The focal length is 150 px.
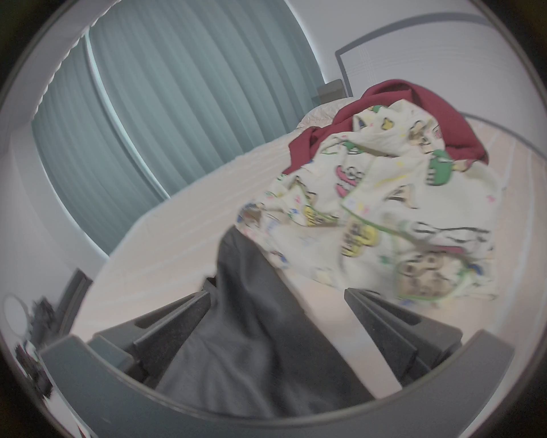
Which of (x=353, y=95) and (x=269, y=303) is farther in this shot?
(x=353, y=95)

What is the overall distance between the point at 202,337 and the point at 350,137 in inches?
11.06

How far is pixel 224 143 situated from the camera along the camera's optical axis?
1.14 m

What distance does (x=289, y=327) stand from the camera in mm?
99

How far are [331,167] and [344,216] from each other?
0.06m

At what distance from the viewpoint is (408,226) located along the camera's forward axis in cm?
7.1

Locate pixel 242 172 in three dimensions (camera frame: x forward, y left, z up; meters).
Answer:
(0.565, 0.123, 0.187)

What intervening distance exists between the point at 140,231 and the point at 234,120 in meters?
1.06

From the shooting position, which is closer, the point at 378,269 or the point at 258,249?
the point at 378,269

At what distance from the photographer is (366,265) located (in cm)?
9.1

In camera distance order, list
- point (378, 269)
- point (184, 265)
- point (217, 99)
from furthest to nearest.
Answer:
point (217, 99)
point (184, 265)
point (378, 269)

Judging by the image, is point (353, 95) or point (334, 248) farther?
point (353, 95)

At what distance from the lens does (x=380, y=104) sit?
0.501 feet

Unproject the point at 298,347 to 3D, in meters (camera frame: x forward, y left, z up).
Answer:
(0.086, -0.018, -0.093)

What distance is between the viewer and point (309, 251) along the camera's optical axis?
0.431 feet

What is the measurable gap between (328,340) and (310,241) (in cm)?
8.8

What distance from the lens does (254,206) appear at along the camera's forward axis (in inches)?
7.29

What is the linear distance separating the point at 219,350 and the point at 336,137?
271 millimetres

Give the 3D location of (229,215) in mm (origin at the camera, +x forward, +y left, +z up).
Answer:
(321, 97, 8)

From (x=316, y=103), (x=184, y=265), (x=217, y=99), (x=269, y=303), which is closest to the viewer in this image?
(x=269, y=303)

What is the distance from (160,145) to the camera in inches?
39.49

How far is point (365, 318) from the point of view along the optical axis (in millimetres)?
66

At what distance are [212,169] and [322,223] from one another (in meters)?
1.32
